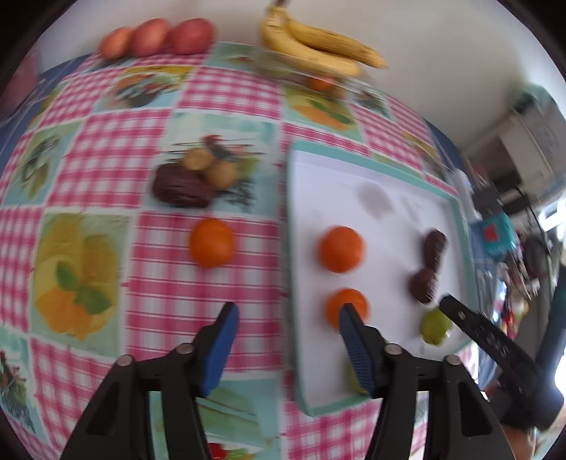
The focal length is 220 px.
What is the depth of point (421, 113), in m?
0.414
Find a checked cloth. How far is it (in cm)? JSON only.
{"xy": [226, 92], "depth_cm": 20.7}
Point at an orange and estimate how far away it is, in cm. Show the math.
Position in the image: (212, 242)
Endpoints: (212, 218), (212, 268)
Size in pixels = 268 − 218 = 50 px
True size ≈ 3.4 cm
Distance = focal length × true size ÷ size in pixels = 220 × 3.4 ÷ 50 = 15.0 cm
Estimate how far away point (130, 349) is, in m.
0.118
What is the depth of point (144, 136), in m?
0.163
